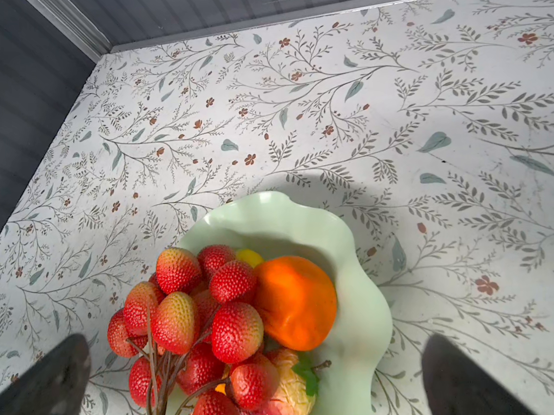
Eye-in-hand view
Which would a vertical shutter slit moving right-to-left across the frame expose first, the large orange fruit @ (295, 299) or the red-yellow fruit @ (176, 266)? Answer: the large orange fruit
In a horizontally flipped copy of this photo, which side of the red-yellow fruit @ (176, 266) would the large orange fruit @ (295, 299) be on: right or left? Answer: left
